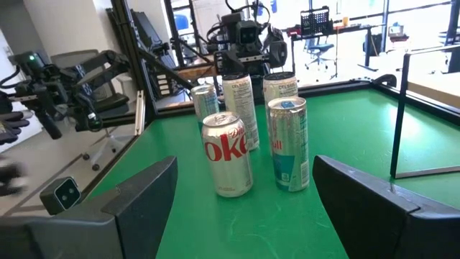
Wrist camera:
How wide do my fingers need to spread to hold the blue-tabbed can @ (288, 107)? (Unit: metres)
0.051 m
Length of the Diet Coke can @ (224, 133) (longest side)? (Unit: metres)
0.131 m
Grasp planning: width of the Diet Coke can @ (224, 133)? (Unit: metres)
0.059 m
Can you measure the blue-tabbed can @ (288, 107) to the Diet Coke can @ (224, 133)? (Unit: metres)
0.094 m
